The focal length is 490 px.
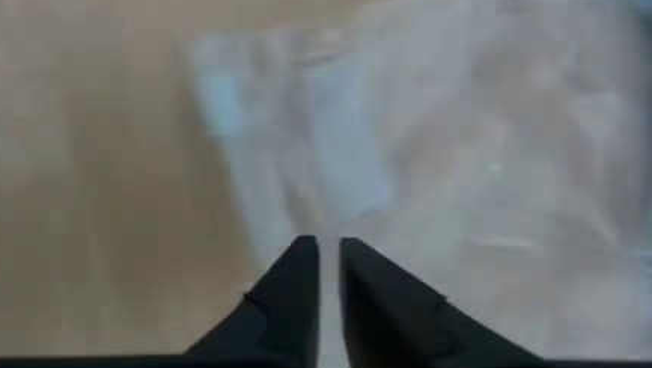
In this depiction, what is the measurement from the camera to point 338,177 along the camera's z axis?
14.9 centimetres

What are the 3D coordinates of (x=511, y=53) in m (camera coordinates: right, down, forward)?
(0.067, -0.047, 0.181)

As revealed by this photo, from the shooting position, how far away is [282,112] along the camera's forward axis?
0.138 m

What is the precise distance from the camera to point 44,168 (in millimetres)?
109

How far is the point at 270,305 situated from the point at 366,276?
0.066 ft

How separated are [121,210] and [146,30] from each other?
46mm

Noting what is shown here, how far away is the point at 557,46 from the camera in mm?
192

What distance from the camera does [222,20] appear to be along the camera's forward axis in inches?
5.02

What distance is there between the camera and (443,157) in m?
0.169

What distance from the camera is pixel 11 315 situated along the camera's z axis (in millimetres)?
108

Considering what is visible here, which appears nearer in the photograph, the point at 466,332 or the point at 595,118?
the point at 466,332

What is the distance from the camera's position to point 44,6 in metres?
0.106

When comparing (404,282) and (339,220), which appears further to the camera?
(339,220)

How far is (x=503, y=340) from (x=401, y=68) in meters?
0.108

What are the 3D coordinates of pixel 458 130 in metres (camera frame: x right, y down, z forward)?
(0.045, -0.018, 0.171)

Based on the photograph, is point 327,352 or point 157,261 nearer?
point 157,261
